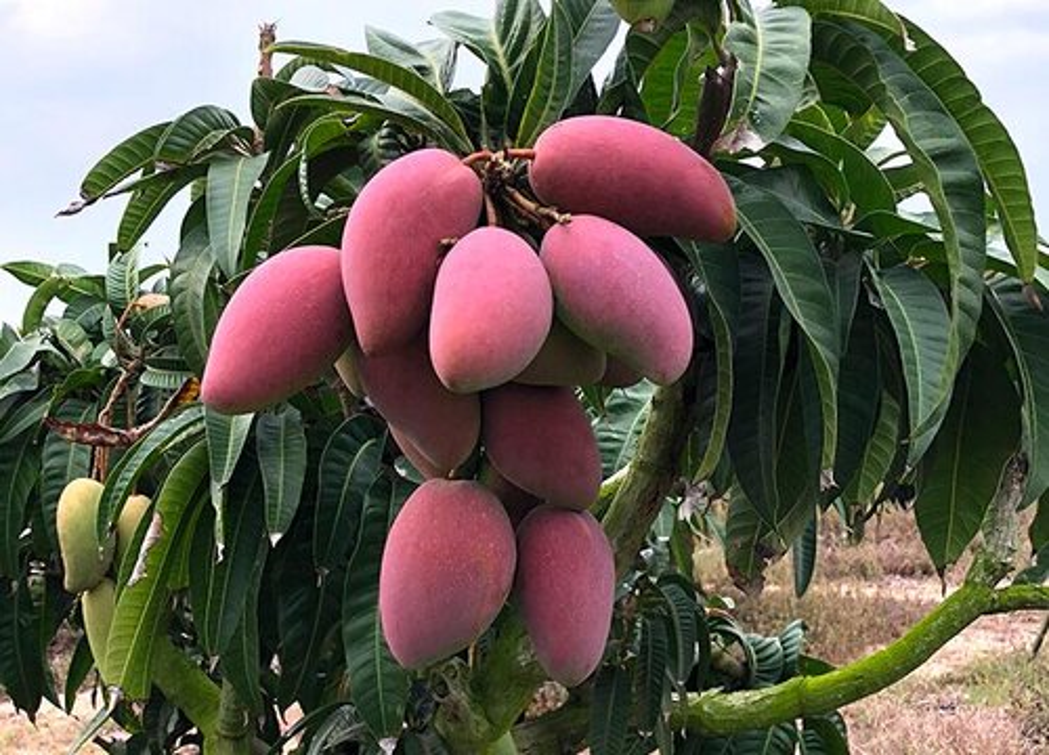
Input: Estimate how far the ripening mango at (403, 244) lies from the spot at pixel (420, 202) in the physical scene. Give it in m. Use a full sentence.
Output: The 3D distance between the spot at pixel (420, 202) and the ripening mango at (403, 244) comes to 0.03 m.
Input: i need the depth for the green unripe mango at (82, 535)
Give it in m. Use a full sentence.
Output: Seen from the camera, the green unripe mango at (82, 535) lies at a depth of 2.16 m.
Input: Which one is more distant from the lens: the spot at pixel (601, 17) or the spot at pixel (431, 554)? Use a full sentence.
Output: For the spot at pixel (601, 17) versus the spot at pixel (431, 554), the deeper object is the spot at pixel (601, 17).
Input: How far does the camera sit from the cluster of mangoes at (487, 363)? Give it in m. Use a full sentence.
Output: In camera coordinates, the cluster of mangoes at (487, 363) has a depth of 1.19 m.
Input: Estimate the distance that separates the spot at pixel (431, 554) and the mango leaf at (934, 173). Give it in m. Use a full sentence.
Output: A straight line from the spot at pixel (431, 554) to the mango leaf at (934, 173) would be 0.41 m long.
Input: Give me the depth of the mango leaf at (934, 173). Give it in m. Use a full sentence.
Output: The mango leaf at (934, 173) has a depth from the camera of 1.36 m.
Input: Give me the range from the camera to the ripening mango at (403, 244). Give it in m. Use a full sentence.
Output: In this image, the depth of the ripening mango at (403, 244) is roughly 1.24 m.
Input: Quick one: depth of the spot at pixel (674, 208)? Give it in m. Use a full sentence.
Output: From where the picture was taken, the spot at pixel (674, 208) is about 1.29 m away.
